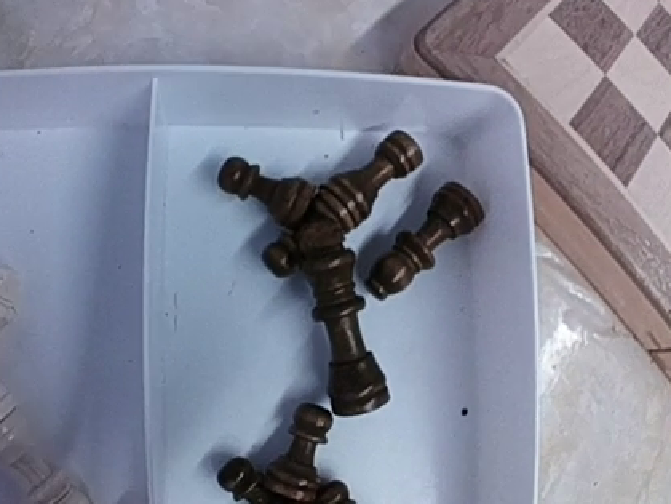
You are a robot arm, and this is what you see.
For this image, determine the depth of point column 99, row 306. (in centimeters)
About 16 centimeters.
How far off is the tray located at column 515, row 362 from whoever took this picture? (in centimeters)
Looks like 15 centimeters.
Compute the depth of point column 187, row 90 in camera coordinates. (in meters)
The camera is 0.15 meters from point column 187, row 90.
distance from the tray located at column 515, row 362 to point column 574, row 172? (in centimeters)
About 7 centimeters apart.
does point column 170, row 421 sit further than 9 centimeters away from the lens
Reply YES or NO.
YES.
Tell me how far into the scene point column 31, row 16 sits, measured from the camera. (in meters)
Looks like 0.17 meters.
